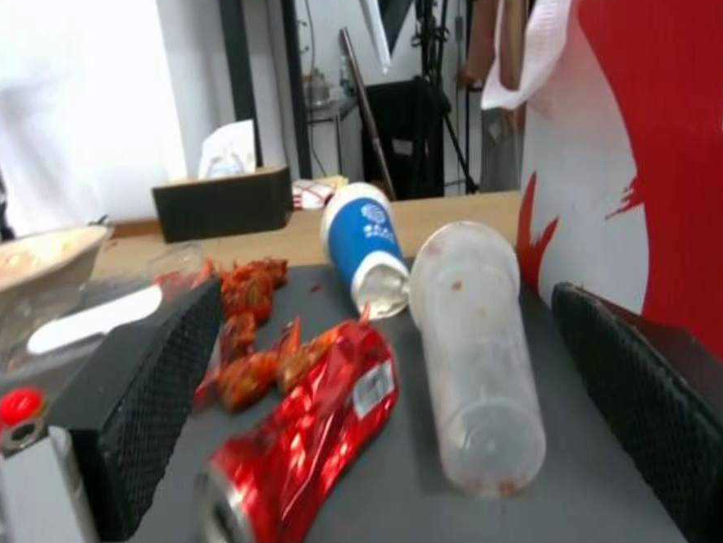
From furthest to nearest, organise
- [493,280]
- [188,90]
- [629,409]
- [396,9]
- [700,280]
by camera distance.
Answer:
[396,9] → [188,90] → [493,280] → [700,280] → [629,409]

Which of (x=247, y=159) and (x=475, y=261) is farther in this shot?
(x=247, y=159)

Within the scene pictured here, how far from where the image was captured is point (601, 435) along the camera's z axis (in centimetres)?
25.9

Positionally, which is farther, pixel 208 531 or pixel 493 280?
pixel 493 280

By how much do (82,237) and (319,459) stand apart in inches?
19.69

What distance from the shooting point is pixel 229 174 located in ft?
2.334

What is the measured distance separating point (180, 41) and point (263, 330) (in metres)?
0.580

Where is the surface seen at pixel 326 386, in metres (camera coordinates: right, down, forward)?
(-0.023, 0.056, 0.256)

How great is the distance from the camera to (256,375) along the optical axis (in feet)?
1.045

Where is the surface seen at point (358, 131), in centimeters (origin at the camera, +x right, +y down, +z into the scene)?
(-2.1, -68.0, 257.9)

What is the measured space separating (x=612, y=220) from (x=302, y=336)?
11.06 inches

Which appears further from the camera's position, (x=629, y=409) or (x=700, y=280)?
(x=700, y=280)

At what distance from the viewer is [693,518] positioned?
75 mm

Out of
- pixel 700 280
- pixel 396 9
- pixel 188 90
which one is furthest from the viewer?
pixel 396 9

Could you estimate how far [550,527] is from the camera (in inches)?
8.46

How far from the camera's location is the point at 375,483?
25.0 cm

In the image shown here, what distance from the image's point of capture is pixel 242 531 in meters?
0.188

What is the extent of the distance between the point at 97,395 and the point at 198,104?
861mm

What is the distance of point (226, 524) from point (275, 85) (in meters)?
1.089

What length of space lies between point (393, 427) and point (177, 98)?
699 mm

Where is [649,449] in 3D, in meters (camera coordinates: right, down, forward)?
(0.061, 0.028, 0.085)

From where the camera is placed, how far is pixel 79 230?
1.810ft

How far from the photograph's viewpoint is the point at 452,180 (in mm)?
2539
